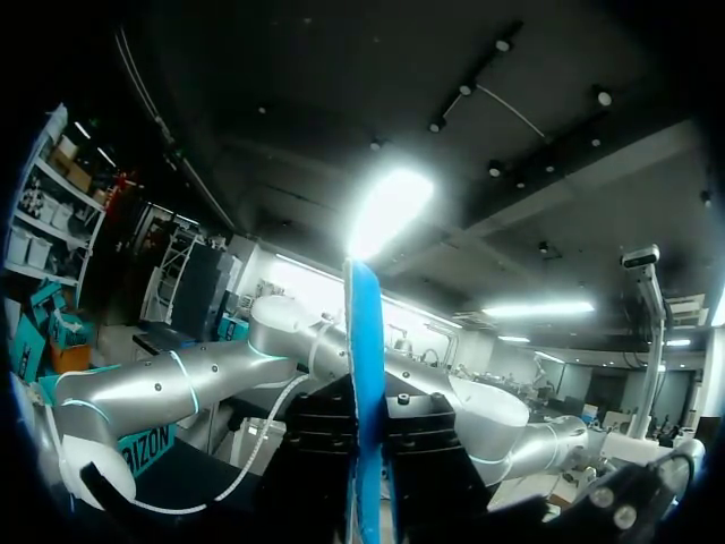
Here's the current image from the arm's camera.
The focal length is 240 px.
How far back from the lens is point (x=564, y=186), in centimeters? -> It's about 113.0 cm away.
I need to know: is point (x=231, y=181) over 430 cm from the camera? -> nope
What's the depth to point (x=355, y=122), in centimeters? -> 164.6 cm.
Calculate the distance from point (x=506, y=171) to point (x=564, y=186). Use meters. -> Around 0.538 m, point to point.
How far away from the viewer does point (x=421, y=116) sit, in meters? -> Looks like 1.412 m.
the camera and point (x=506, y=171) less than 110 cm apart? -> nope
